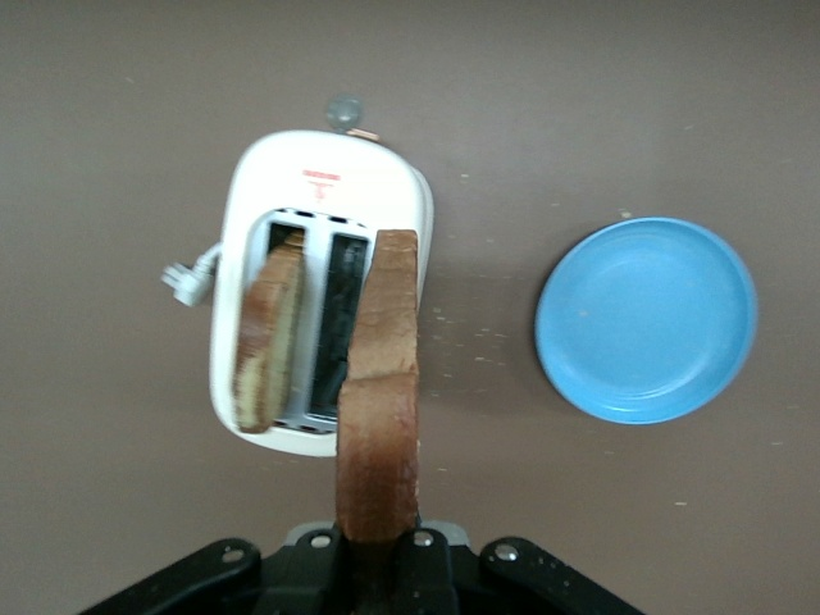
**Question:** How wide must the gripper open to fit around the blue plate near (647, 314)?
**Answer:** It's about 8 inches across.

